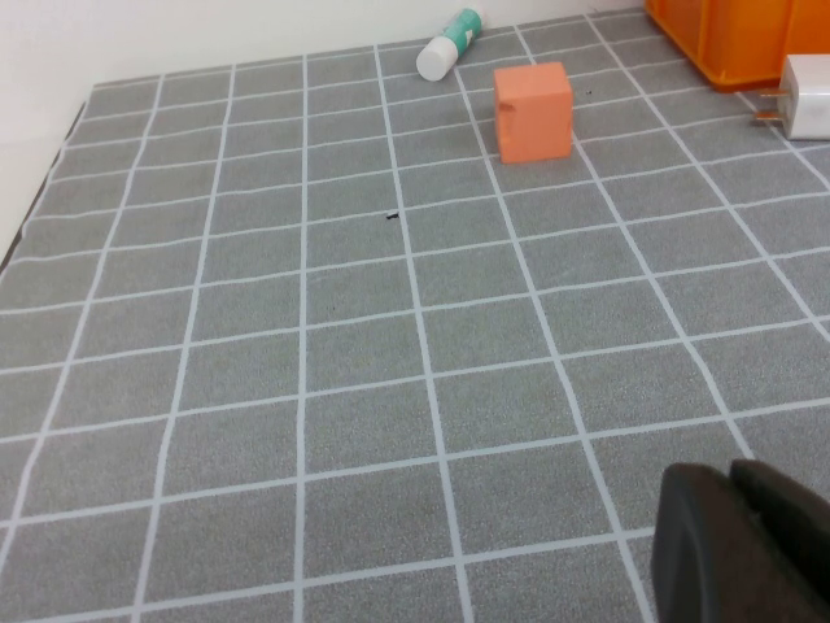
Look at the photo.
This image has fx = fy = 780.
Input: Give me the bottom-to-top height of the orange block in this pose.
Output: 4.6 cm
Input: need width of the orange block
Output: 4.0 cm
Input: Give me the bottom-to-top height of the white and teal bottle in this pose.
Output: 2.1 cm
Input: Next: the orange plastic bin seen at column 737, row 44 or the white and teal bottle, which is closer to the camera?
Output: The orange plastic bin
